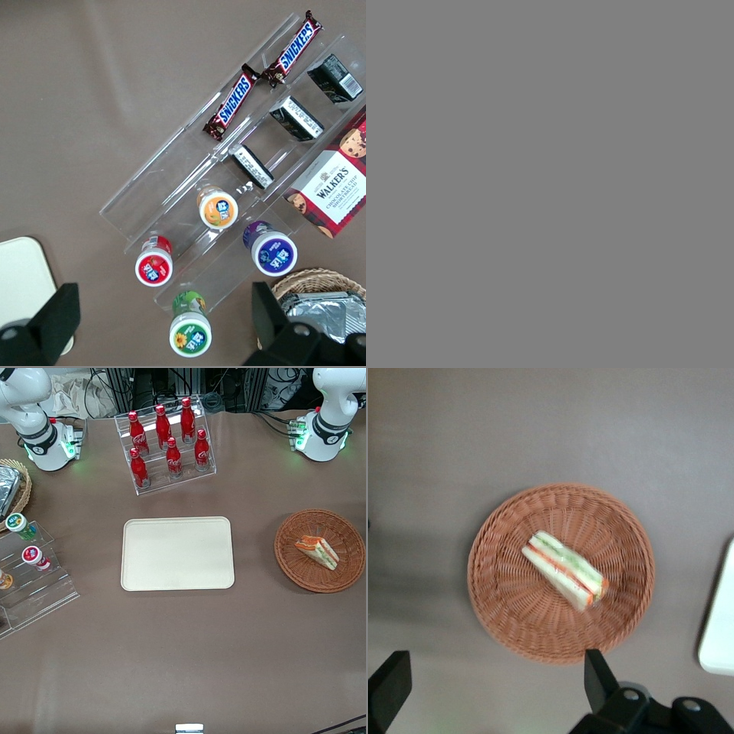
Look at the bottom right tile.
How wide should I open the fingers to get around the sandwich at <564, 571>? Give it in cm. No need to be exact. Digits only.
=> 6
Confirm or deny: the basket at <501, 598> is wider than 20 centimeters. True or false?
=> True
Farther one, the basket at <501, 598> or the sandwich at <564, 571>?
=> basket
